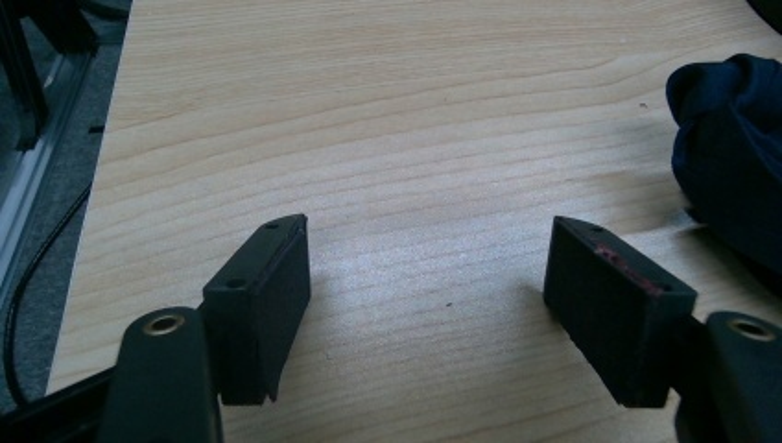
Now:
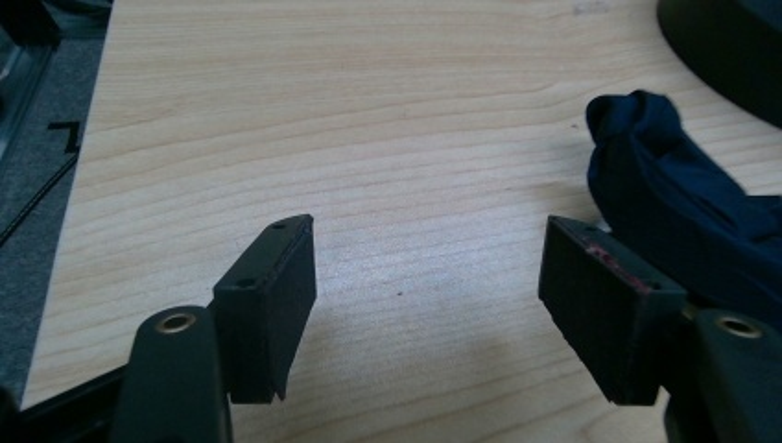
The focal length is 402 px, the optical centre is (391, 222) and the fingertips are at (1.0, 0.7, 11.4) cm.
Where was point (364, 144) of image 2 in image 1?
[402, 134]
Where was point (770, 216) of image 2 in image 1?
out of view
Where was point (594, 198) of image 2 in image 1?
[681, 187]
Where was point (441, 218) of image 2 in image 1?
[493, 216]
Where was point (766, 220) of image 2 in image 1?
out of view
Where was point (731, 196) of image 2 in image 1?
out of view
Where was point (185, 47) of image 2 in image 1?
[206, 36]
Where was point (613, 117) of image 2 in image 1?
[705, 89]
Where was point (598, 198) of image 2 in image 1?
[687, 187]
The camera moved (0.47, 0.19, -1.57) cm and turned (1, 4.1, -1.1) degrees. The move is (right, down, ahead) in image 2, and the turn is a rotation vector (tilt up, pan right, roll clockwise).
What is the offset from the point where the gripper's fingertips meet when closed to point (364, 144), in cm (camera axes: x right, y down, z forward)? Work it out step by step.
Same point in image 1: (402, 134)
Lens distortion: small
Without the rotation = (402, 134) rotated by (-1, -4.1, 1.1) degrees = (375, 141)
Parallax in x = 375 - 364 = 11 px
Pixels from centre = 375 - 391 = -16 px
Depth = (focal length * move right - pixels from centre * move ahead) / parallax = (402 * 0.47 - (-16) * (-1.57)) / 11 = (188.94 - 25.12) / 11 = 163.82 / 11 = 14.9 cm
Right of the camera = (x - centre x) * depth / focal length = (364 - 391) * 14.9 / 402 = -1.0 cm
Down from the camera = (y - centre y) * depth / focal length = (144 - 222) * 14.9 / 402 = -2.9 cm
From the fingertips = (right, down, depth) - fingertips = (-1.0, -2.9, 14.9) - (1.0, 0.7, 11.4) = (-2.0, -3.6, 3.5) cm
Between the fingers? no
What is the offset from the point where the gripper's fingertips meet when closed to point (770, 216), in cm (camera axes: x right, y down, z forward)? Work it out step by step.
Same point in image 1: out of view, so can't triangulate
Depth by eye ~ 12.0 cm
Right of the camera = (x - centre x) * depth / focal length = (770 - 391) * 12.0 / 402 = 11.3 cm
Down from the camera = (y - centre y) * depth / focal length = (216 - 222) * 12.0 / 402 = -0.2 cm
From the fingertips = (right, down, depth) - fingertips = (11.3, -0.2, 12.0) - (1.0, 0.7, 11.4) = (10.3, -0.9, 0.6) cm
Between the fingers? no
